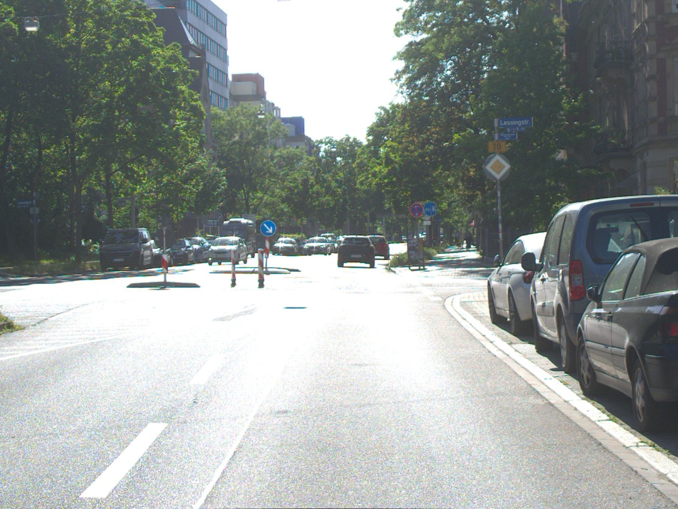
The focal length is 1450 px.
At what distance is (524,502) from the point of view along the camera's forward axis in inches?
329

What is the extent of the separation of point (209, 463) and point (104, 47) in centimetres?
5770

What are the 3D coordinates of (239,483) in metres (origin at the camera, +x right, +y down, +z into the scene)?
(-0.61, 1.40, 8.95)

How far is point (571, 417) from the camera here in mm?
12112

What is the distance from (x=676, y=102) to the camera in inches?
2020

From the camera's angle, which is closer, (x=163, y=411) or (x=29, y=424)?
(x=29, y=424)

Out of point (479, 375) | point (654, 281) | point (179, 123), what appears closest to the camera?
point (654, 281)

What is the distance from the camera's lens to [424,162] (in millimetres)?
72441

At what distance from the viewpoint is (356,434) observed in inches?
434

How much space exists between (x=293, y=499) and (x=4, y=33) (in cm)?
5116

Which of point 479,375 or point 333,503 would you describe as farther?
point 479,375

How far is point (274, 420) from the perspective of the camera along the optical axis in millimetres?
11861

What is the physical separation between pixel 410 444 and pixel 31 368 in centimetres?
645

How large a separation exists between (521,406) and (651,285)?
79.3 inches

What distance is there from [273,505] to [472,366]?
846 cm

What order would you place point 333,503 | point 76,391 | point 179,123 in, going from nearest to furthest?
point 333,503, point 76,391, point 179,123

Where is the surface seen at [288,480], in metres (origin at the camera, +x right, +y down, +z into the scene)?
(-0.32, 1.40, 9.08)

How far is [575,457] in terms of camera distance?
9985 mm

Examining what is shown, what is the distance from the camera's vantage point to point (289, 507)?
828cm

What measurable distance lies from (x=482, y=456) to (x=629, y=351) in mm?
2066

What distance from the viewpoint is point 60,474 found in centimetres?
922

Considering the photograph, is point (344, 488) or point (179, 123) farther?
point (179, 123)

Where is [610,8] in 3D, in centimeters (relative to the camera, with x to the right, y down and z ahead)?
(1332, -1196, 7136)
